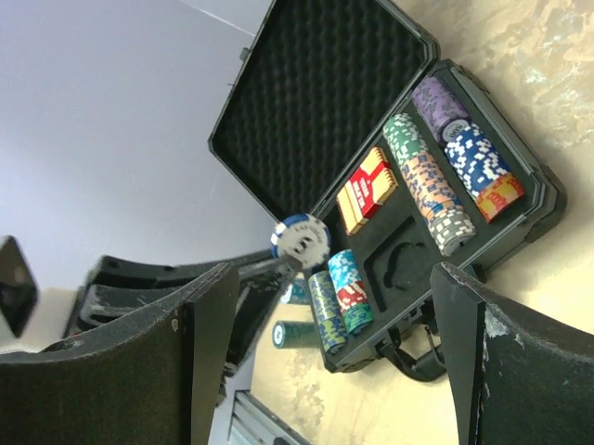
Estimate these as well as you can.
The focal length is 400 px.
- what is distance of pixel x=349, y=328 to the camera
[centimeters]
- approx. 44 centimeters
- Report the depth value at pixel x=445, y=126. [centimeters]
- approx. 37 centimeters
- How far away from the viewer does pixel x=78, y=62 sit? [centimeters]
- approx. 73 centimeters
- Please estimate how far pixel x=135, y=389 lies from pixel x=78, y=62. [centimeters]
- approx. 79 centimeters
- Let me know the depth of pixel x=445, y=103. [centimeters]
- approx. 38 centimeters
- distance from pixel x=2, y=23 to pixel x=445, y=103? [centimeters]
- approx. 70 centimeters
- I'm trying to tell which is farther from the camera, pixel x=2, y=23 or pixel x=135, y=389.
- pixel x=2, y=23
